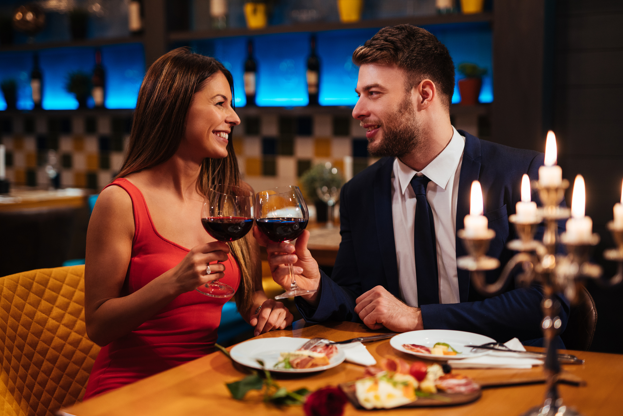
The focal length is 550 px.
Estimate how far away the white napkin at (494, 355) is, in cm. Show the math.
Edge pixels: (447, 361), (543, 361)
Real size parallel to the image plane ≈ 17.7 cm
Apparent size = 543 − 447 = 96 px
Distance = focal length × real size ÷ apparent size = 550 × 17.7 ÷ 96 = 101.4 cm
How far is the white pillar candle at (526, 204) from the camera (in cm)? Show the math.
Edge pixels: (526, 174), (526, 223)
Real size parallel to the image plane ≈ 6.4 cm
Apparent size = 223 − 174 = 49 px
Distance = focal length × real size ÷ apparent size = 550 × 6.4 ÷ 49 = 71.8 cm
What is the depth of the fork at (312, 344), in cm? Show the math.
Edge pixels: (298, 350), (322, 338)
Real size parallel to the image plane ≈ 5.6 cm
Apparent size = √((322 − 298)² + (350 − 338)²) = 27 px
Distance = focal length × real size ÷ apparent size = 550 × 5.6 ÷ 27 = 114.1 cm
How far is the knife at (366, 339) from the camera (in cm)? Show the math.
Edge pixels: (327, 343), (398, 333)
Real size parallel to the image plane ≈ 15.3 cm
Apparent size = √((398 − 327)² + (343 − 333)²) = 72 px
Distance = focal length × real size ÷ apparent size = 550 × 15.3 ÷ 72 = 116.9 cm
